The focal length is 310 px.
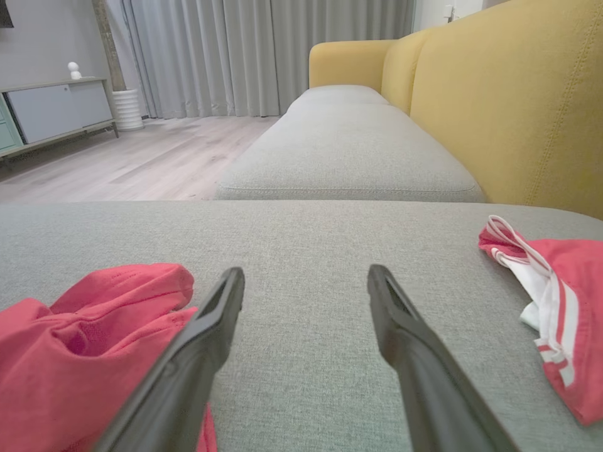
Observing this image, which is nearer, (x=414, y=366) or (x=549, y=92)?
(x=414, y=366)

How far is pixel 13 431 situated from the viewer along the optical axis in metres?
0.113

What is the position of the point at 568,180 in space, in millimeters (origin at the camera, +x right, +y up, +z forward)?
(440, 76, 506)

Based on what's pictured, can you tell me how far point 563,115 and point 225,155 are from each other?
2000 mm

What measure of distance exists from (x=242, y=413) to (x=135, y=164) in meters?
2.247

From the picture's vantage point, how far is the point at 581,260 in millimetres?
227

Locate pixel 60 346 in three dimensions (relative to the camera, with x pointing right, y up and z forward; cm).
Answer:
(-10.1, -5.0, 12.3)

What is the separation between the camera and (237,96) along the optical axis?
372.5 cm

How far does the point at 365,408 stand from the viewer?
165 mm

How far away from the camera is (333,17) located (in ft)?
10.780

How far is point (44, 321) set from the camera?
135mm

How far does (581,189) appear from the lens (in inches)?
19.86

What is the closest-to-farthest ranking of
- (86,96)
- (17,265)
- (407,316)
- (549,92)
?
1. (407,316)
2. (17,265)
3. (549,92)
4. (86,96)

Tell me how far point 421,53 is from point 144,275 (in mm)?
1543

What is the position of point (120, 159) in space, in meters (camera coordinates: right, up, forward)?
(-1.276, 0.471, 2.209)

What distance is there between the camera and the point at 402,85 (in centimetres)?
167.1

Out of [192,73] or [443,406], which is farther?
[192,73]

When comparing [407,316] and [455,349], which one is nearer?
[407,316]

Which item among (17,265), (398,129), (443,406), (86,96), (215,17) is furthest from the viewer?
(215,17)

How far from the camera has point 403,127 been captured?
950 millimetres

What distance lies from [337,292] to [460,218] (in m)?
0.219

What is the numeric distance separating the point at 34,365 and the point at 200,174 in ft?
5.946

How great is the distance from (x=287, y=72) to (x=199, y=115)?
3.904ft
